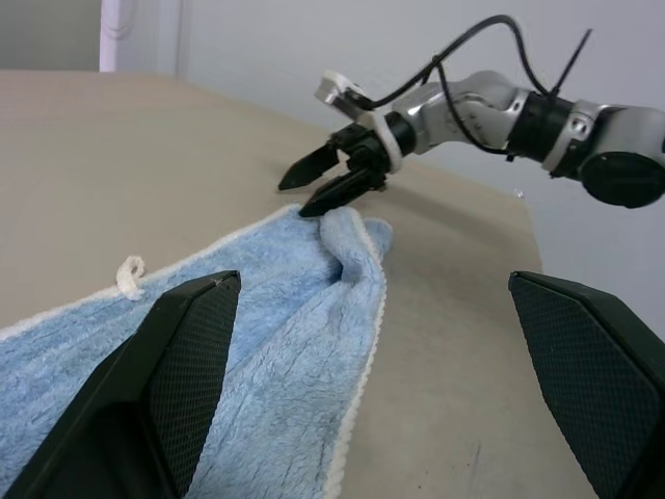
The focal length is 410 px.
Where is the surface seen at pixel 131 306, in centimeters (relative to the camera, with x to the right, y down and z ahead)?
(-10.4, 2.9, 21.1)

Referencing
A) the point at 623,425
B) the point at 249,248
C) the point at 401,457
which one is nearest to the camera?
the point at 623,425

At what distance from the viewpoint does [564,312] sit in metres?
0.080

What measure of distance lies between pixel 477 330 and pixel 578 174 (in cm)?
16.1

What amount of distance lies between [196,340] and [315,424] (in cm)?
11.9

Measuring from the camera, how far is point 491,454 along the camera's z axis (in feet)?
0.656

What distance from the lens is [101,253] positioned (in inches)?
9.59

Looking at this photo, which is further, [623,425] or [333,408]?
[333,408]

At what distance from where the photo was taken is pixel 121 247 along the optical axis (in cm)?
25.3

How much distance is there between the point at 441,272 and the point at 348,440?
0.195m

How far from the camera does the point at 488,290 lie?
34.0 centimetres

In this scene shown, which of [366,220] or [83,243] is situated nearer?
[83,243]

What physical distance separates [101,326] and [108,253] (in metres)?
0.068

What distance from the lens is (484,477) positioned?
0.188 meters

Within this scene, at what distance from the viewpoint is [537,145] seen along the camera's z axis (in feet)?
1.110

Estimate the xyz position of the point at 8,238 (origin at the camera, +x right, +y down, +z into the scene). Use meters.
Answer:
(-0.187, -0.007, 0.234)

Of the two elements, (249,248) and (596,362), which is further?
(249,248)

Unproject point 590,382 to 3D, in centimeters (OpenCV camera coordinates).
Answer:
(4.5, 2.3, 7.1)

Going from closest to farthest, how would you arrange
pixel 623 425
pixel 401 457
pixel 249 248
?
pixel 623 425 → pixel 401 457 → pixel 249 248

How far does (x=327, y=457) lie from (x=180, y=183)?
0.268 m

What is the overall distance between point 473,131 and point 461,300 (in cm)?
15.1

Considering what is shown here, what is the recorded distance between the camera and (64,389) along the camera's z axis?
0.160 meters

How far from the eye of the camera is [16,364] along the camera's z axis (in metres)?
0.165
